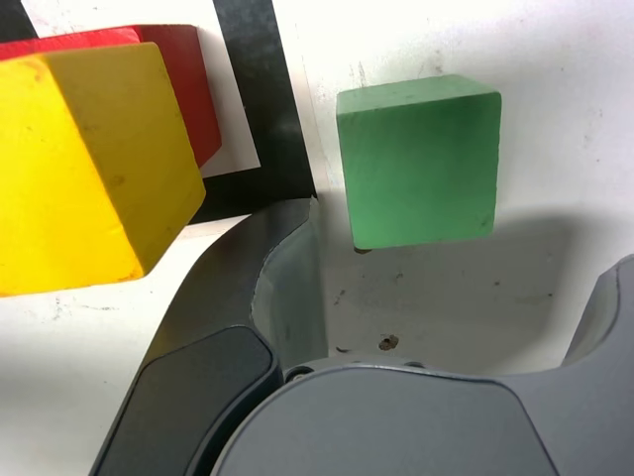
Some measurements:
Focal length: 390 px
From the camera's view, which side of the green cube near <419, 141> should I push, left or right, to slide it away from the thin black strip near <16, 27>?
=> left
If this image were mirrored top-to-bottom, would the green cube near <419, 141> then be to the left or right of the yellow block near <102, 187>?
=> right
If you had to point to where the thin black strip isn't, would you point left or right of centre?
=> right
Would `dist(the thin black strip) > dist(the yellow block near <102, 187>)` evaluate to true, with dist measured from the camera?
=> yes
